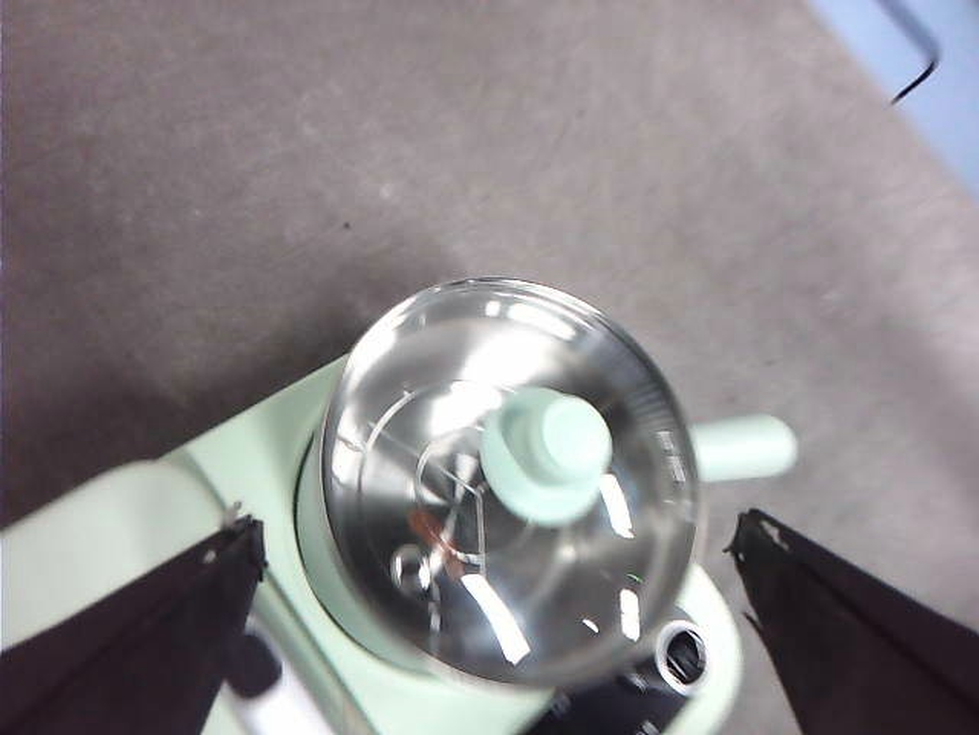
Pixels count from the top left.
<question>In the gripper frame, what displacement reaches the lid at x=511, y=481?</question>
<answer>right by 0.3 centimeters, down by 5.1 centimeters, forward by 10.8 centimeters</answer>
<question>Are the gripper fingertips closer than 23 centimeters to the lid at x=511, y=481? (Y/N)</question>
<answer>Y</answer>
